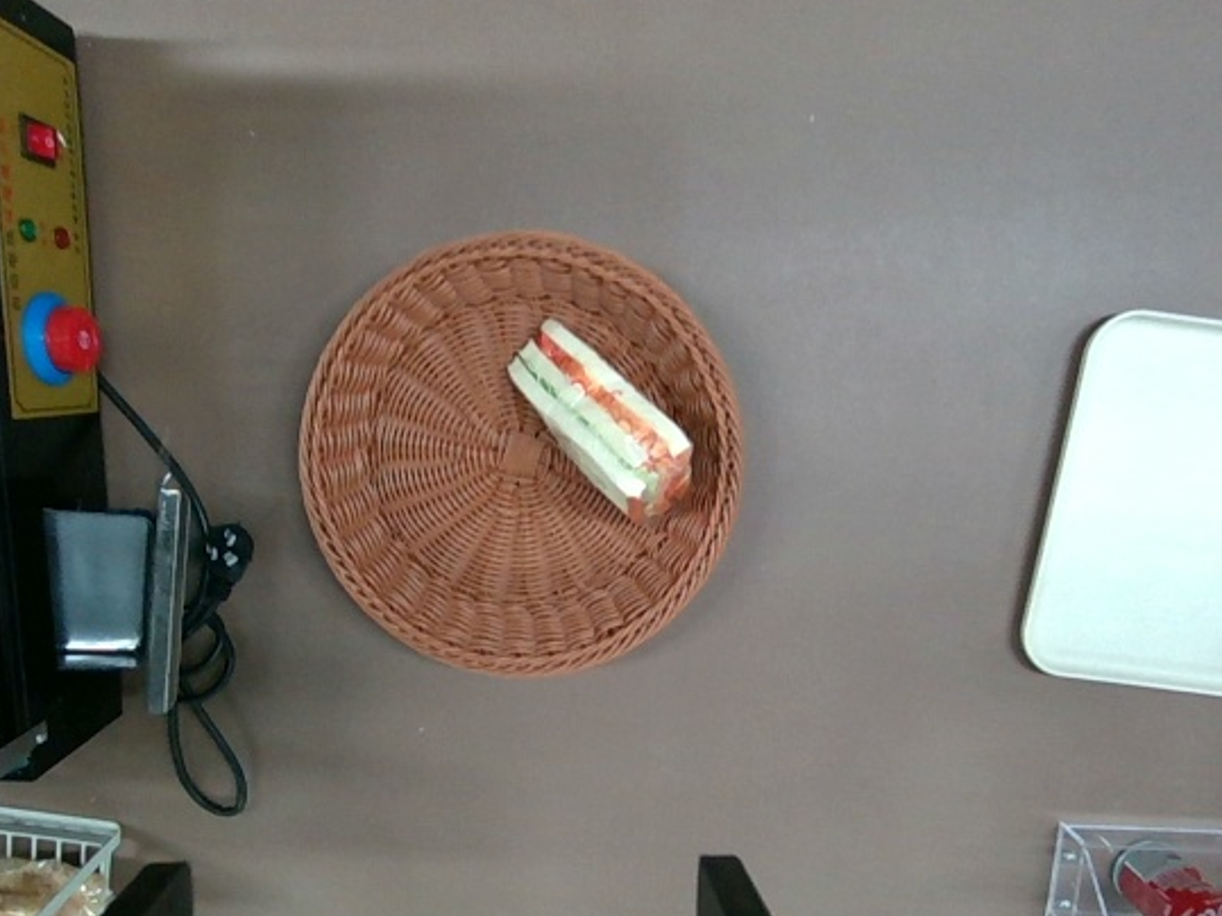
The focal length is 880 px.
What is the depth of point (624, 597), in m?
0.609
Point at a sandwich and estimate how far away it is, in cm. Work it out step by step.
Position in the image: (604, 418)
Endpoints: (567, 455), (634, 387)
Size in the image = √((634 - 567)² + (455 - 387)²) = 95 px
True size ≈ 5.8 cm
Depth = focal length · true size / size in the image = 880 · 5.8 / 95 = 53.7 cm
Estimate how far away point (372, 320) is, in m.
0.572
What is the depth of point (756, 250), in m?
0.604
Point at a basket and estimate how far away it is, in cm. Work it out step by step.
Position in the image: (429, 533)
Endpoints: (521, 232), (521, 674)
Size in the image = 674 - 232 = 442 px
True size ≈ 29.0 cm
Depth = focal length · true size / size in the image = 880 · 29.0 / 442 = 57.7 cm
